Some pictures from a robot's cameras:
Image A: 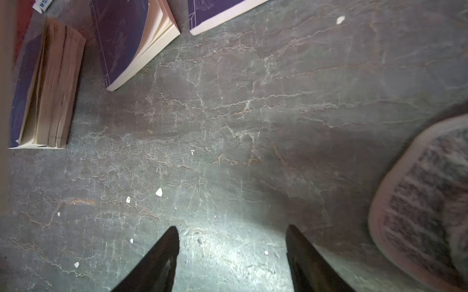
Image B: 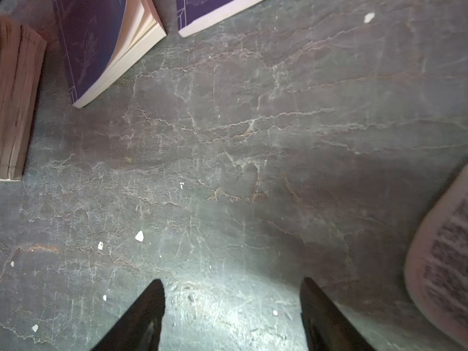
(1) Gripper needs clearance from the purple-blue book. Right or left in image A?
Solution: Right.
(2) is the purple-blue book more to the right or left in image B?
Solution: Left.
